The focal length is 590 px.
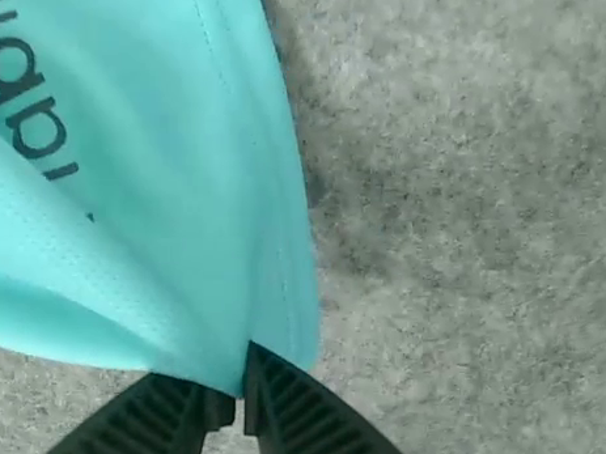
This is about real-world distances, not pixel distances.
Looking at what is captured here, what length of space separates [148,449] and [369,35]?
126 millimetres

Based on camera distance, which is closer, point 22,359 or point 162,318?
point 162,318

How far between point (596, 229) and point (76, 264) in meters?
0.16

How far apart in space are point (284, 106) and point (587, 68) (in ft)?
0.29

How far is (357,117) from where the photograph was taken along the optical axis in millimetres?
177

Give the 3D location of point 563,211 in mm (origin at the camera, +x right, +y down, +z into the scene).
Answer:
(81, -5, 188)

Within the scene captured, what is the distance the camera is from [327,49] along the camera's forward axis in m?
0.17

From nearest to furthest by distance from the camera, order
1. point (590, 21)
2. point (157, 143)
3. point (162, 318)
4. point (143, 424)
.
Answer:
point (143, 424) < point (162, 318) < point (157, 143) < point (590, 21)

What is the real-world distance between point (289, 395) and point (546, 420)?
5.51 inches

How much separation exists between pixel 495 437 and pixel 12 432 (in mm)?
173

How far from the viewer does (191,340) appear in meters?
0.12

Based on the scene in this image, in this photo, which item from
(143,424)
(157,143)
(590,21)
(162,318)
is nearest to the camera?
(143,424)

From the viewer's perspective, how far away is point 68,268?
119mm

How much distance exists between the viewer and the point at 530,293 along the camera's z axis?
0.20 m

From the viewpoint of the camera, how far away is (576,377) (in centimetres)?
20.9

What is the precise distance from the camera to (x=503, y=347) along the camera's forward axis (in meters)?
0.20

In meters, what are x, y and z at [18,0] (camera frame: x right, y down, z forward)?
(-0.070, -0.056, 0.146)

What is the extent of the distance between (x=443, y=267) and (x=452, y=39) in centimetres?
6.9

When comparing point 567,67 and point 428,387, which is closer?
point 567,67

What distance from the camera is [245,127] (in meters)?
0.15

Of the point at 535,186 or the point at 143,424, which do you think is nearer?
the point at 143,424

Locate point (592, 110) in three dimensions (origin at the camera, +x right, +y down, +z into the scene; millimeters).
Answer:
(85, -34, 180)

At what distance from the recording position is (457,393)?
8.15 inches
